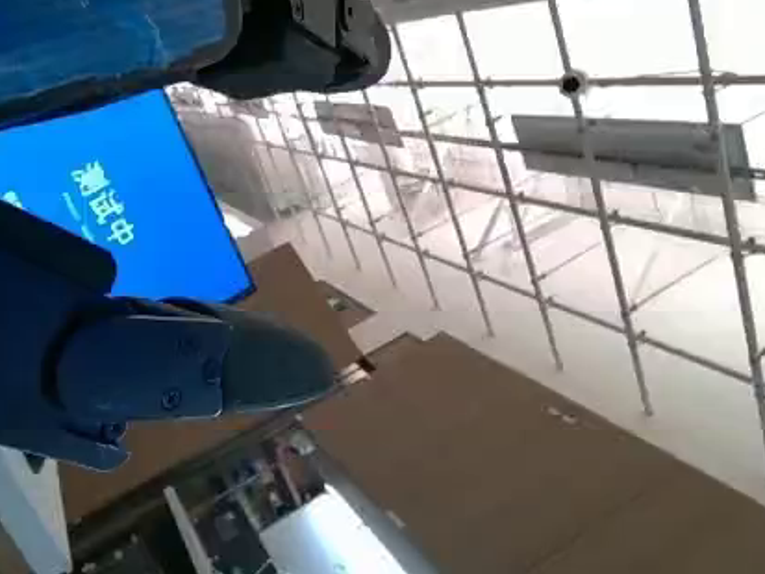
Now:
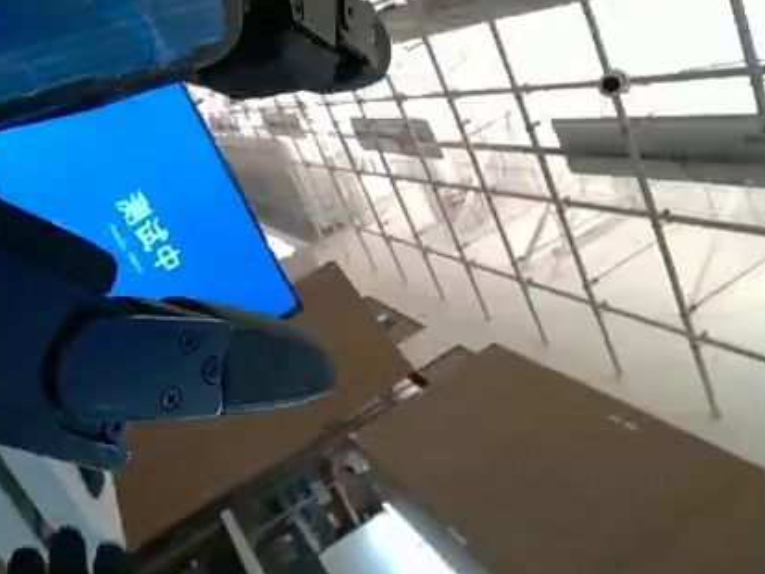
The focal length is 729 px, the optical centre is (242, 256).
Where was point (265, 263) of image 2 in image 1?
[222, 243]
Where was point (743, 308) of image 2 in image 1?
[681, 310]
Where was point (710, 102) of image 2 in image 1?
[663, 109]
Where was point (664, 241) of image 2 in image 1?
[610, 241]
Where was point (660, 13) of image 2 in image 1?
[622, 18]
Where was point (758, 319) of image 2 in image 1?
[693, 321]
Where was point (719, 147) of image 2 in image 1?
[669, 152]
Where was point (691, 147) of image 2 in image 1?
[643, 151]
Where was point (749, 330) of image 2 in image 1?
[684, 331]
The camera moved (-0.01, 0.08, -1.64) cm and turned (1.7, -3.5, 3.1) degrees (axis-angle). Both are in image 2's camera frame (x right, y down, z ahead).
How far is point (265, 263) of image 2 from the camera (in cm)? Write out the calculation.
Same point in image 1: (222, 243)
Lens distortion: small
Corrected for the turn = (222, 243) rotated by (-1.7, 3.5, -3.1) degrees = (266, 265)
Parallax in y = 265 - 263 = 2 px, too small to triangulate
Depth ≈ 119.5 cm
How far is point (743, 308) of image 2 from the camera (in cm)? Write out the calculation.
Same point in image 1: (681, 310)
Lens distortion: small
Corrected for the turn = (681, 310) rotated by (-1.7, 3.5, -3.1) degrees = (748, 308)
Parallax in x = 748 - 743 = 5 px, too small to triangulate
Depth ≈ 299.6 cm
